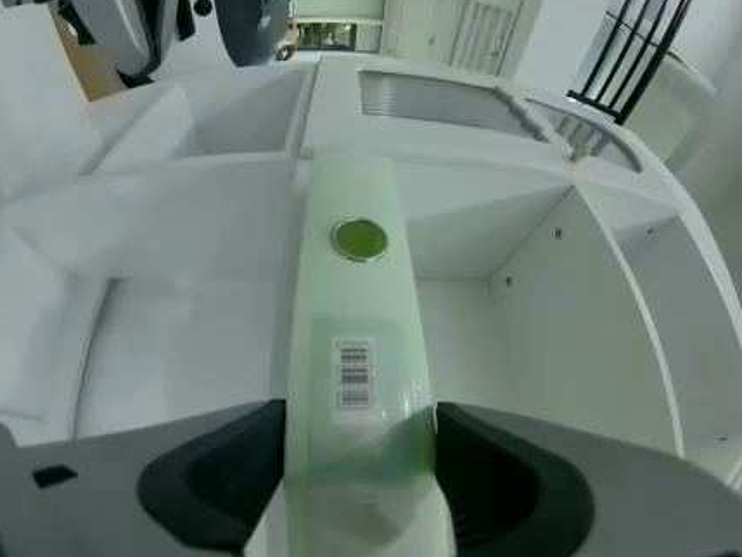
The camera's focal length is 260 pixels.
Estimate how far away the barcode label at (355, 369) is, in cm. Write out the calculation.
True span ≈ 2.6 cm
Edges: (355, 339), (355, 410)
Span in the image = 410 - 339 = 71 px
Depth = focal length · true span / span in the image = 260 · 2.6 / 71 = 9.5 cm
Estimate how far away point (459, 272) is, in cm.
42.2
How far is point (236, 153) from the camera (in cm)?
49.0
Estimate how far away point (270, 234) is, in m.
0.323
